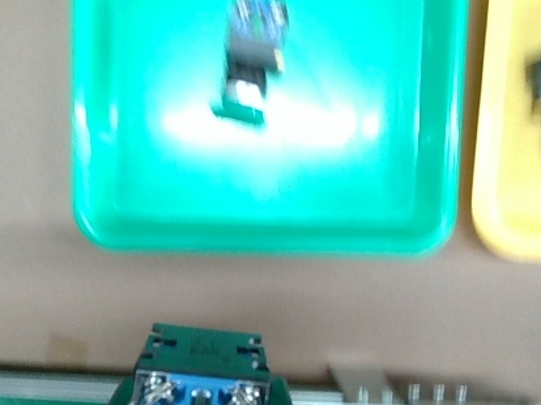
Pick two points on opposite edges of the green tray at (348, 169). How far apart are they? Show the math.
True size: about 25.0 cm
Opposite edges: (73, 81), (461, 81)
Apparent size = 461 - 73 = 388 px
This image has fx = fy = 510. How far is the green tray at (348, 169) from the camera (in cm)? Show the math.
Depth = focal length * true size / apparent size = 510 * 25.0 / 388 = 32.9 cm
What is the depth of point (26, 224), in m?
0.357
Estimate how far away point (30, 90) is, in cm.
34.8
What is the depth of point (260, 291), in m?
0.359
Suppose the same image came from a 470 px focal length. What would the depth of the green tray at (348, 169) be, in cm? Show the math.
Depth = focal length * true size / apparent size = 470 * 25.0 / 388 = 30.3 cm
